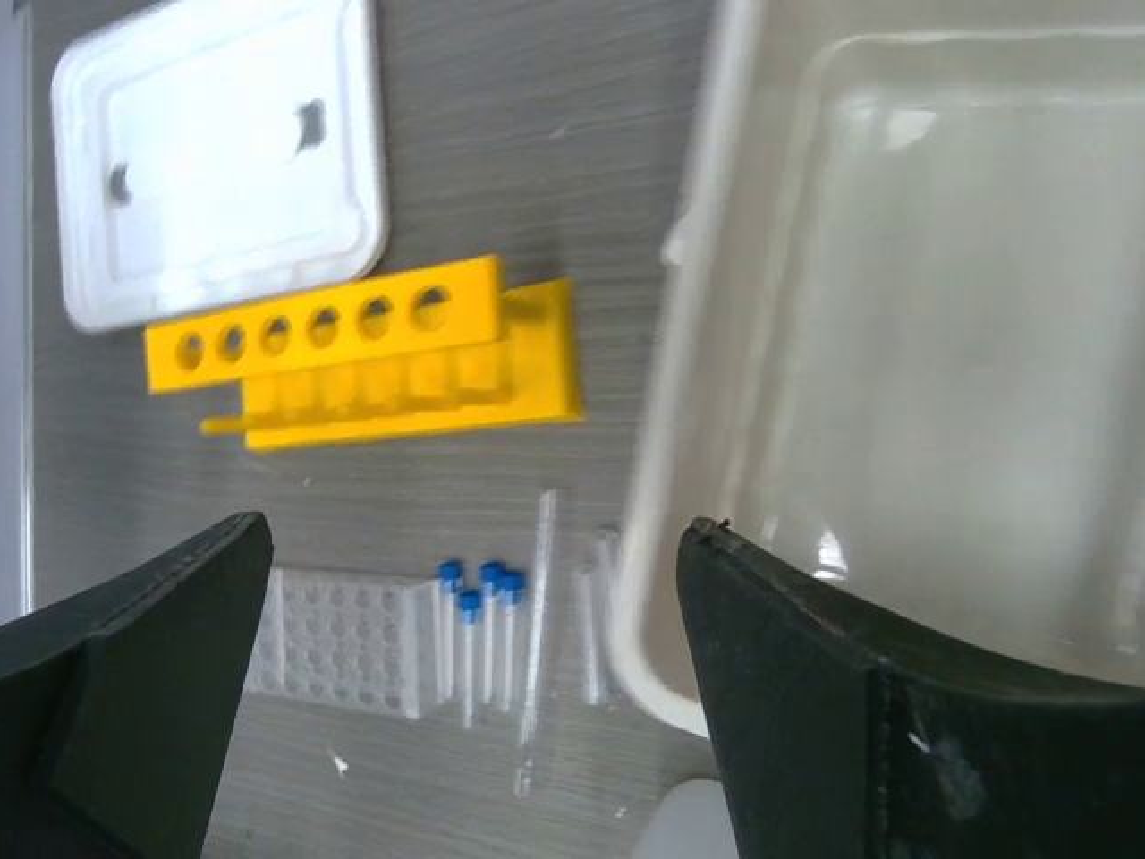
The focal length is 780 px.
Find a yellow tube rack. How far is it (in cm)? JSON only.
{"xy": [410, 326], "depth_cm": 36.9}
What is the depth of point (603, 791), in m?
0.429
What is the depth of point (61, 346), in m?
0.624
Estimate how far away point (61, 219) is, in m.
0.602
